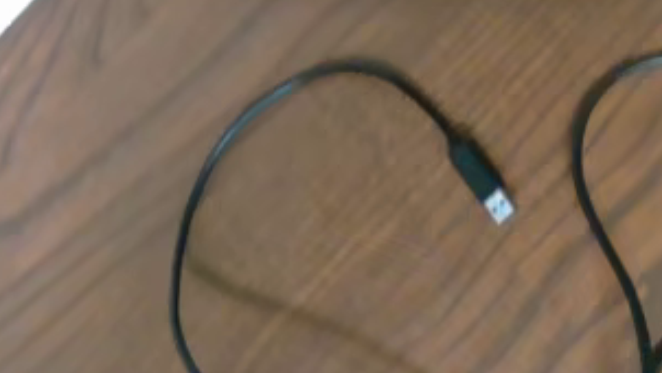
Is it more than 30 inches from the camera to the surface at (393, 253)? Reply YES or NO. NO.
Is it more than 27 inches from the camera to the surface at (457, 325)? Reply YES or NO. NO.
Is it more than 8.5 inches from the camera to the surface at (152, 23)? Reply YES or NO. YES.
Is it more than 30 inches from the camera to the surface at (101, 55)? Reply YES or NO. NO.
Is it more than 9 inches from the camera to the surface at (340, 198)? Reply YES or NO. YES.
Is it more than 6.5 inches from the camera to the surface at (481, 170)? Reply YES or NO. YES.
